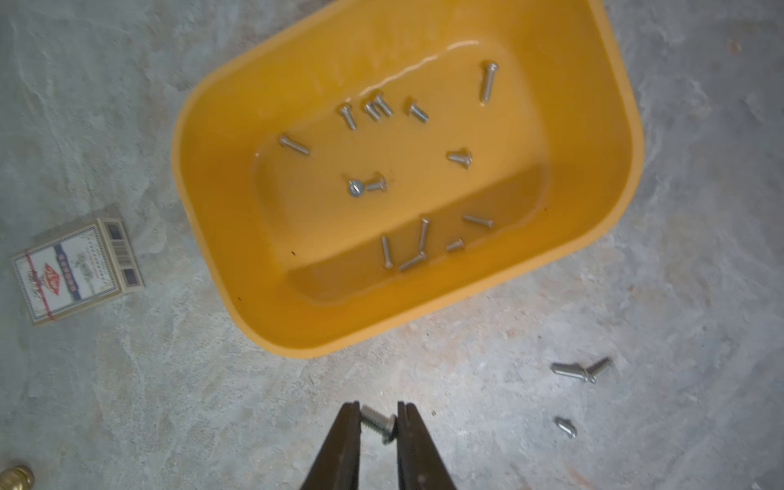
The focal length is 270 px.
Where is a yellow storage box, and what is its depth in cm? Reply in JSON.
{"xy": [203, 237], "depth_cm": 15.8}
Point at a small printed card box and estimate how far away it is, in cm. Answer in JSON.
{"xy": [76, 272], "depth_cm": 21.8}
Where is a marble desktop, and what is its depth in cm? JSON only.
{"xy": [466, 382], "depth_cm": 21.7}
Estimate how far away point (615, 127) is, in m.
0.144
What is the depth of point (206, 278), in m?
0.229
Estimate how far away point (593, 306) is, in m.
0.204
